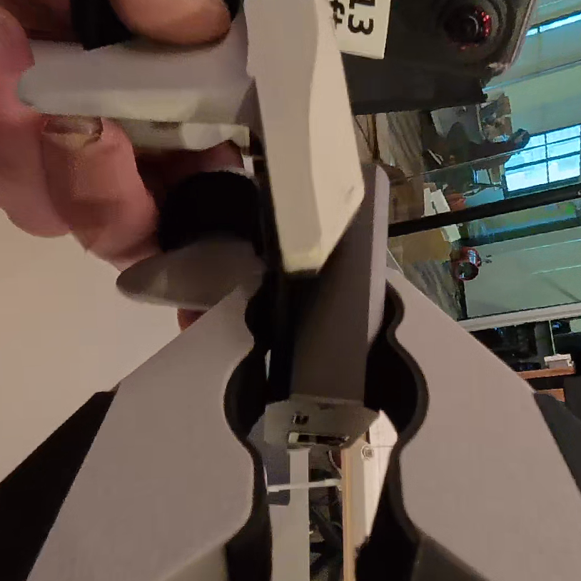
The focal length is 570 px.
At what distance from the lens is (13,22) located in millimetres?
150

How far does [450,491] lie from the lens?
0.074 m

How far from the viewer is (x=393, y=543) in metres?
0.073

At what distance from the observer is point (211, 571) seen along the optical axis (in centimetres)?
6.6

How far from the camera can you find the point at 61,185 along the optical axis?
15.6cm

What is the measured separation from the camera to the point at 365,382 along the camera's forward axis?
0.330 feet
